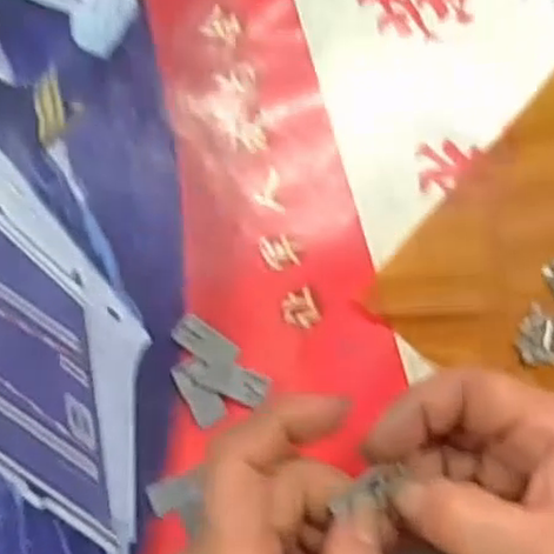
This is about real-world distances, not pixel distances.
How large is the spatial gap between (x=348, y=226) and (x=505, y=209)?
0.073 meters

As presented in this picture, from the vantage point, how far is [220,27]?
14.14 inches

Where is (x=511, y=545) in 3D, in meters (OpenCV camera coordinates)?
(0.071, 0.081, 0.238)

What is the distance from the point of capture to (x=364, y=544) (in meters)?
0.247

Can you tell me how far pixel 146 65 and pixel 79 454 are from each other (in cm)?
17.4

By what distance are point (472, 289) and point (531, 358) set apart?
0.040 m

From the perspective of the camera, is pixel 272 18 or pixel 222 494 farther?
pixel 272 18

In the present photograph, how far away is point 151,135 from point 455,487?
0.666ft

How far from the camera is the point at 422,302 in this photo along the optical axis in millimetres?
348

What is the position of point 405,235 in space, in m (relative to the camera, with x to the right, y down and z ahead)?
(0.059, -0.019, 0.351)

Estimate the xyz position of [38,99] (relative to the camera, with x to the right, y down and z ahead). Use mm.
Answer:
(-107, -81, 354)

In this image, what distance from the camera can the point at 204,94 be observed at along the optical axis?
35.6 centimetres

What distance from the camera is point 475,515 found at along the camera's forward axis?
0.242 m

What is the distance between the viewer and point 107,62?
358 mm

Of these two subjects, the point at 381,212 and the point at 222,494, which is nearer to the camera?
the point at 222,494

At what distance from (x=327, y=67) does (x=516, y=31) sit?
0.307 ft

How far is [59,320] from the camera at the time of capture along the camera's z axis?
348mm

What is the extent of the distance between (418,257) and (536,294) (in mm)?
56

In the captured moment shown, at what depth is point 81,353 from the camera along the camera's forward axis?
1.142 ft

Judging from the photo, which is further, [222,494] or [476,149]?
[476,149]

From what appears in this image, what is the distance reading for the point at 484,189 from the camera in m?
0.351
